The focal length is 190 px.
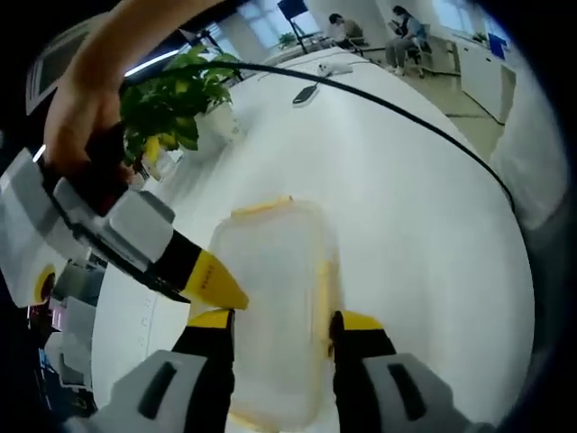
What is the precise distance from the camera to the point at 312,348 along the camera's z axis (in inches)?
5.56

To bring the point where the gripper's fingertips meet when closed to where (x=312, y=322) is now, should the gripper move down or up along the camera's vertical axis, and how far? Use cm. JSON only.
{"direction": "down", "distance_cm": 3.8}

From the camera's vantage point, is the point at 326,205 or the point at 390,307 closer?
the point at 390,307

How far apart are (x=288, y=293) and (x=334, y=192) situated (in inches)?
5.32

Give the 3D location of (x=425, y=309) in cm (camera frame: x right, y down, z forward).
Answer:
(12.4, 7.6, 12.2)

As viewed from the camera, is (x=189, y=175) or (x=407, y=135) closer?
(x=407, y=135)

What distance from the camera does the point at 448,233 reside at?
0.463ft

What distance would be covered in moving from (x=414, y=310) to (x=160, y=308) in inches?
14.64

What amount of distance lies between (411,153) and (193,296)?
287 mm

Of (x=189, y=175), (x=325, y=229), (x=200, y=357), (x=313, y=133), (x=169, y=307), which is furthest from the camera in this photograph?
(x=189, y=175)

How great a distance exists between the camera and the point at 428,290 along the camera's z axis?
129mm

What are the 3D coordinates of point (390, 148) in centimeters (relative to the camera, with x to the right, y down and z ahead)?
(15.3, -10.9, 22.9)

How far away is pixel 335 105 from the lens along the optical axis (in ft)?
1.175

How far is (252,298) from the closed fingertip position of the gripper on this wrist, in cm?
8.0

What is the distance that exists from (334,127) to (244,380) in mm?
398

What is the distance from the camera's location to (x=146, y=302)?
29.2cm

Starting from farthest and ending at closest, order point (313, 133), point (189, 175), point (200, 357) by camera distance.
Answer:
1. point (189, 175)
2. point (313, 133)
3. point (200, 357)

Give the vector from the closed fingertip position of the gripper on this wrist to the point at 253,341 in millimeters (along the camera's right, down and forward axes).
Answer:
(-29, 68, 39)

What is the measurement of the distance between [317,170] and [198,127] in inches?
12.76

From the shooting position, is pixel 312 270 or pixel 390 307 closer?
pixel 390 307

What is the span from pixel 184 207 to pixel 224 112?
0.809 feet

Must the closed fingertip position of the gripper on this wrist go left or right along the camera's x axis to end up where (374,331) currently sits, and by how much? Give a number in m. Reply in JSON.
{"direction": "right", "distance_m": 0.048}

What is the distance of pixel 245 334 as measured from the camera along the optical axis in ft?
0.556

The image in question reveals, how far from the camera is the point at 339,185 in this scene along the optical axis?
23.7 centimetres

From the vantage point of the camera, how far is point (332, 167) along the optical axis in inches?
10.22

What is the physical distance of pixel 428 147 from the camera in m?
0.200

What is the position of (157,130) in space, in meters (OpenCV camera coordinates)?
(-0.283, -0.206, 0.311)
